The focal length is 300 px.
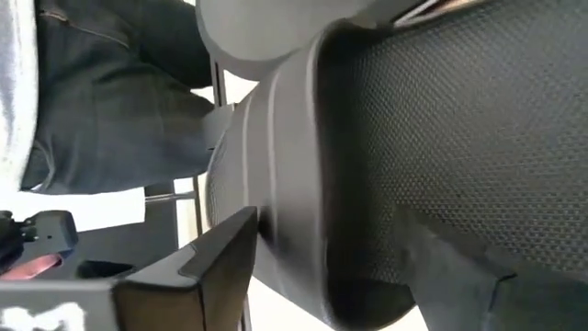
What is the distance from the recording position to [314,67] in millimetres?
89

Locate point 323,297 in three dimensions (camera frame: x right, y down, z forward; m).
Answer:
(0.009, 0.040, 0.091)

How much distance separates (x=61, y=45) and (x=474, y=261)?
0.552 meters

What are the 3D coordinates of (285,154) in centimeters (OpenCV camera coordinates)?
(-0.3, -0.4, 9.9)

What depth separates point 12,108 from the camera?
392mm

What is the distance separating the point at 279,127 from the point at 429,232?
56 millimetres

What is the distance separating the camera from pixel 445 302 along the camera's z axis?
74 mm

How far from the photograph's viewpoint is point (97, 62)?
1.506ft

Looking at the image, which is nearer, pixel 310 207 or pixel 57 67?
pixel 310 207

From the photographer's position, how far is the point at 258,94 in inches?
4.50

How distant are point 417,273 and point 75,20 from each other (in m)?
0.559

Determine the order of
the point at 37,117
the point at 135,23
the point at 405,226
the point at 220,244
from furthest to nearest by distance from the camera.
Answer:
the point at 135,23 > the point at 37,117 > the point at 405,226 > the point at 220,244

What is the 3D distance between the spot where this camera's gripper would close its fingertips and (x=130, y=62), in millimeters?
523

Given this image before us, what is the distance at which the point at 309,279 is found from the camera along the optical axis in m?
0.094

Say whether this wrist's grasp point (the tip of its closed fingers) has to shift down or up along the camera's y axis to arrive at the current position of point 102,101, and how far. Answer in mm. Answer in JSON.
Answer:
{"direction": "up", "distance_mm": 122}

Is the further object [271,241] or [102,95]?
[102,95]

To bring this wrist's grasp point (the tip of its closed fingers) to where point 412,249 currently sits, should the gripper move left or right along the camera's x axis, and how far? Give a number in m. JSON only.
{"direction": "right", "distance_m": 0.025}

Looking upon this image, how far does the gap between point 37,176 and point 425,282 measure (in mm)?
547

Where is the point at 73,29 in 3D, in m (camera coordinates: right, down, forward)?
(-0.325, -0.202, 0.433)

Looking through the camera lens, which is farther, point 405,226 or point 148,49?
point 148,49

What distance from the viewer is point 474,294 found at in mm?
64

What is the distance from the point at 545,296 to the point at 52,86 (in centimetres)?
55.3

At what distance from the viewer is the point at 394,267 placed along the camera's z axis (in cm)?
10.9

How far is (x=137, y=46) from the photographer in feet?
1.692

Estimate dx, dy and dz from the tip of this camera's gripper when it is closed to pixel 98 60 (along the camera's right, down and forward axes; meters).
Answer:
(-0.316, -0.185, 0.351)

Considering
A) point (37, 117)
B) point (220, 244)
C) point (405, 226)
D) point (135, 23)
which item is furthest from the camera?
point (135, 23)
